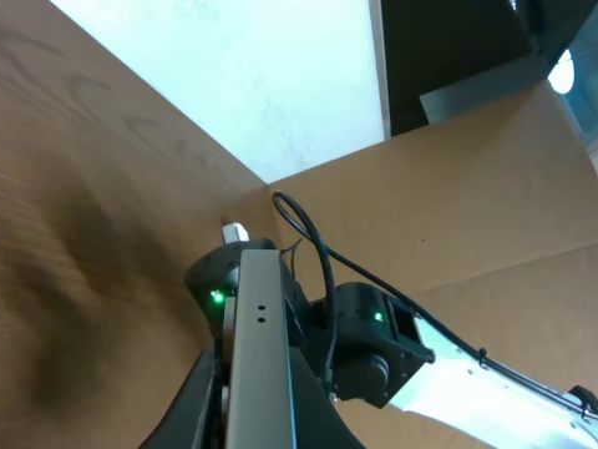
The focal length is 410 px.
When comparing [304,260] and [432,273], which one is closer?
[432,273]

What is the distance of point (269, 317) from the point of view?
8.9 centimetres

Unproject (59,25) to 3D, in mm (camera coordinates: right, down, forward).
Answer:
(-281, -233, 448)

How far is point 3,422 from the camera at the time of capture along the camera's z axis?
25.0 cm

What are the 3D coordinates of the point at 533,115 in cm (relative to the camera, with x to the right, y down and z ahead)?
(56.6, -26.4, 102.9)

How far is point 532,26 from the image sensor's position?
970 millimetres

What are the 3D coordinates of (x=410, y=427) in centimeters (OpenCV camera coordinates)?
(24.8, 45.6, 92.9)

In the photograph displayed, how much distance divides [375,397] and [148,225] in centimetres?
34.8

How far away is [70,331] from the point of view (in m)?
0.329

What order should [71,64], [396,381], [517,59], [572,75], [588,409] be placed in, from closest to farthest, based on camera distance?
[396,381]
[588,409]
[71,64]
[517,59]
[572,75]

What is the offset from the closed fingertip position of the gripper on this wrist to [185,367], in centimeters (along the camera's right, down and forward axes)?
(-13.1, 14.1, 39.0)

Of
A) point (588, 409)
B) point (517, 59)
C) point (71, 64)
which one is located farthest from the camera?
point (517, 59)

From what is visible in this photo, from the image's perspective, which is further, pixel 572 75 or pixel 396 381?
pixel 572 75

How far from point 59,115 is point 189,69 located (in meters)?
0.287

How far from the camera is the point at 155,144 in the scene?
596mm

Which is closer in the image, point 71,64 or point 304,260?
point 71,64

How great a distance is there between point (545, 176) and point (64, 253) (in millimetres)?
1019

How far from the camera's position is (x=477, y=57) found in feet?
3.281

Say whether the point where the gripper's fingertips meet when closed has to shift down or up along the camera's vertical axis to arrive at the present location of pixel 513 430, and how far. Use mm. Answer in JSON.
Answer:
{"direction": "down", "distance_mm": 121}

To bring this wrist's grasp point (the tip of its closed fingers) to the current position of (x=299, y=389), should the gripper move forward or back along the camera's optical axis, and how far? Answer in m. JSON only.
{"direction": "back", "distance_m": 0.022}

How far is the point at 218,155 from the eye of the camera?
876 millimetres

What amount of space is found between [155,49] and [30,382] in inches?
18.88

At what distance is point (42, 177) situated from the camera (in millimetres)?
353

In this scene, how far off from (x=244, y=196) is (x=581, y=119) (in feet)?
8.990

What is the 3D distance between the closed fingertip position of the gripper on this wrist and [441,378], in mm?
242

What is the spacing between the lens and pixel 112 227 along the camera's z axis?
0.432 metres

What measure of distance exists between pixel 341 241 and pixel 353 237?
3.1 centimetres
